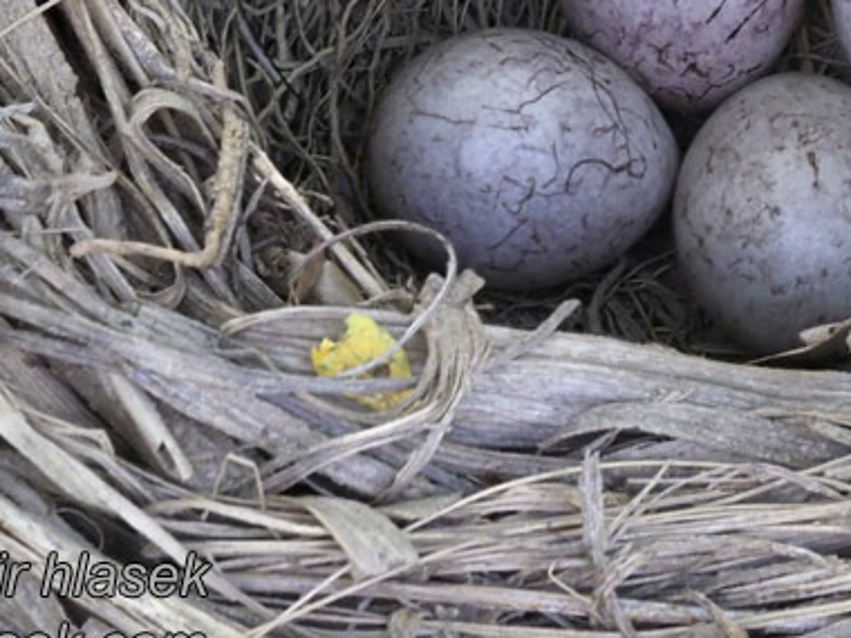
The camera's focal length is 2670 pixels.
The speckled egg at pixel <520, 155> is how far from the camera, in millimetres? Roughly 183 mm from the viewpoint.
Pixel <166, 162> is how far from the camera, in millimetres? Roughly 157 mm from the viewpoint.
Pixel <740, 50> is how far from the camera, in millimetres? Roughly 196 mm from the viewpoint.
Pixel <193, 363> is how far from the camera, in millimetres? Roughly 148 mm from the viewpoint.
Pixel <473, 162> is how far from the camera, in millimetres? Roughly 182 mm from the viewpoint.
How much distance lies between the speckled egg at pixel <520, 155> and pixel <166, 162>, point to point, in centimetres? They're about 3.2 cm apart.
